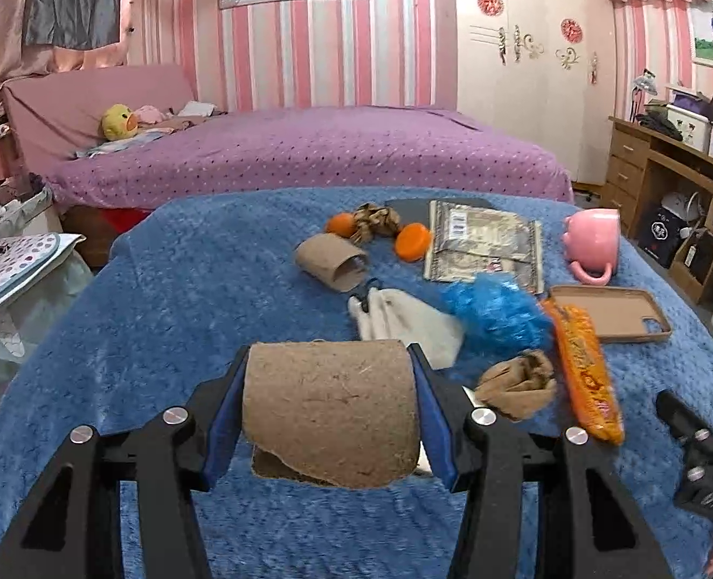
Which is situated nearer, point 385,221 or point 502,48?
point 385,221

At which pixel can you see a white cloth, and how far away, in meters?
[404,321], 0.239 meters

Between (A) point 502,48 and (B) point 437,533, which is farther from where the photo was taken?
(A) point 502,48

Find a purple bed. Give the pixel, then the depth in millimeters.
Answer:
[329,154], 947 millimeters

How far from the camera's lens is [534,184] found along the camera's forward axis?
97.2 centimetres

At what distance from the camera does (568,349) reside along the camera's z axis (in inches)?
8.07

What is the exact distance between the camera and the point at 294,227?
1.250 ft

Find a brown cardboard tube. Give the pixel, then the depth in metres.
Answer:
(329, 424), 0.090 metres

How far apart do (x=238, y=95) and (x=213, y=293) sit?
9.527 ft

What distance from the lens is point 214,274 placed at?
0.303 metres

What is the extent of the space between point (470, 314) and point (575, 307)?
4.86 inches

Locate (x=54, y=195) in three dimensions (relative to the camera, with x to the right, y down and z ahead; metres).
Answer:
(-1.202, -0.360, 0.881)

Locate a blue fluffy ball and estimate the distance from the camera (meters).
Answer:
(496,313), 0.211 meters

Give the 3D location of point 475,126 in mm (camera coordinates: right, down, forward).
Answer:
(580, -759, 1373)

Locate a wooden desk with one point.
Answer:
(652, 171)

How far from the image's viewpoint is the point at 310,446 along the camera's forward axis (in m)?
0.089

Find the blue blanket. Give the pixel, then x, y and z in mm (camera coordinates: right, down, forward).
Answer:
(167, 316), at (-159, 25, 250)

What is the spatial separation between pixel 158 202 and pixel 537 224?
1.126 metres

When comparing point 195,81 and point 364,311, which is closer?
point 364,311

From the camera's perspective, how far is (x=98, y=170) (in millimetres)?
924

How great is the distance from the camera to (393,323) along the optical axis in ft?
0.742

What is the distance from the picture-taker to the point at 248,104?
2509mm

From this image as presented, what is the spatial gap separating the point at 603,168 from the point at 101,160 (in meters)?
3.532
